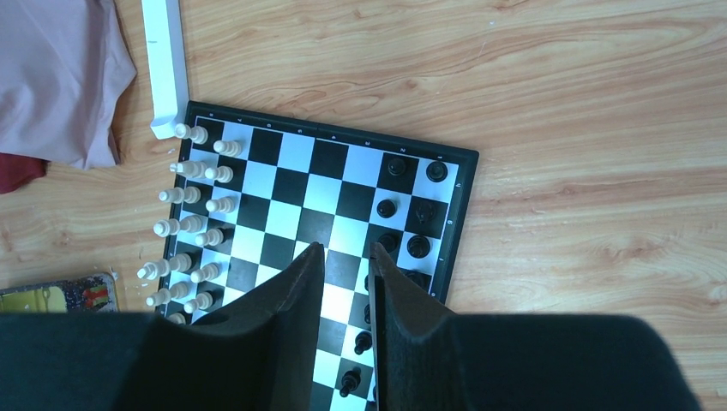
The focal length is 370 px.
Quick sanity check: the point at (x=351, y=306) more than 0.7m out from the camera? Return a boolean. False
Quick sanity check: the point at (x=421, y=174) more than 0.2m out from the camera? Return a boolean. True
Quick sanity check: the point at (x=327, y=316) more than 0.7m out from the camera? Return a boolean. False
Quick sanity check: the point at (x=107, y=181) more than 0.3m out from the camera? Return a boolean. True
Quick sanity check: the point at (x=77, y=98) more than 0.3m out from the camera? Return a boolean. True
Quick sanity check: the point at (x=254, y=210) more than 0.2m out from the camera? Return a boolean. True
